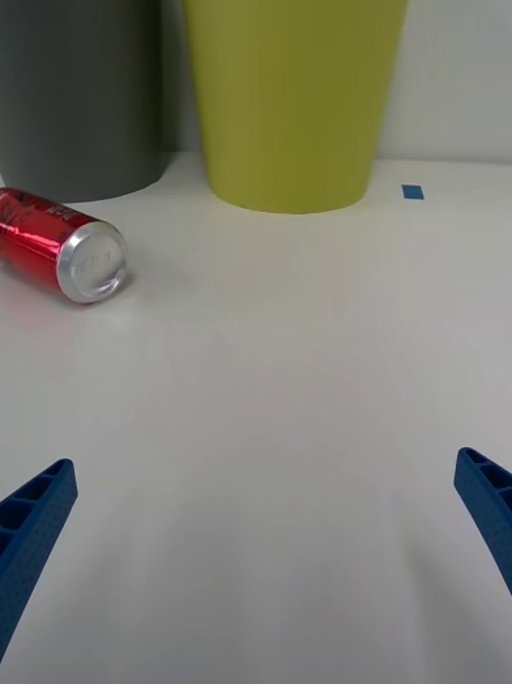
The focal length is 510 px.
Would the spot at (294, 306) be farther from the viewpoint than the spot at (384, 576)? Write 1 for yes and 0 for no.
1
In terms of distance from the camera, does the spot at (482, 66) exceed the spot at (422, 555)? Write 1 for yes and 0 for no.
1
Which of these is closer to the viewer: the spot at (230, 569) or the red can at (48, 245)? Tell me briefly.
The nearer one is the spot at (230, 569).
I want to know how far the spot at (354, 365) is from the camera. (Unit: mm) Tell me briefly.
I'd estimate 283 millimetres.
Give the 3D distance separating the spot at (384, 576) and the red can at (48, 245). (Unit: mm) Tell me briefly.
Close to 249 millimetres.
how far away is the spot at (145, 650) from the camera in this shot
(Unit: mm) Tell me briefly.
Estimated at 168 millimetres.
What is the distance between the spot at (422, 555) and the spot at (482, 66), measured point to point? (Unit: mm) Tell me briefly.
512 millimetres or so.
